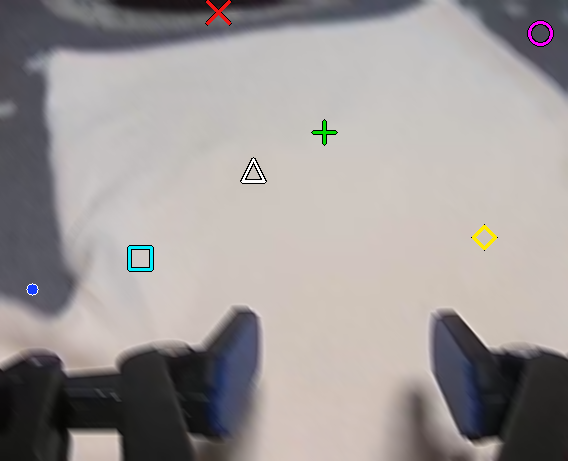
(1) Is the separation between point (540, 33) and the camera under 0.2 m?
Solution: no
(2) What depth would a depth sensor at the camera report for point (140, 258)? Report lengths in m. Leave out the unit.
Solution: 0.239
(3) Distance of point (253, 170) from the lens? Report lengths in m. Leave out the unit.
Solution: 0.282
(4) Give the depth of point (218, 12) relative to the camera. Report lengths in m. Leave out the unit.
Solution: 0.439
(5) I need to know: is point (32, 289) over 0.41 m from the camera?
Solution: no
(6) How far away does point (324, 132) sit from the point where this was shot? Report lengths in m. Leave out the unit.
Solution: 0.305
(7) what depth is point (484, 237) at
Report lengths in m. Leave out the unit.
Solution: 0.247
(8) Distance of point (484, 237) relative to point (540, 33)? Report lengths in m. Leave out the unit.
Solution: 0.249
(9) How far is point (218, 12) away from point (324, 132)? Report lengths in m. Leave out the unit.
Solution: 0.190
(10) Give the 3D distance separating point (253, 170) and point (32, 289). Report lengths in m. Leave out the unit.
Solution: 0.114
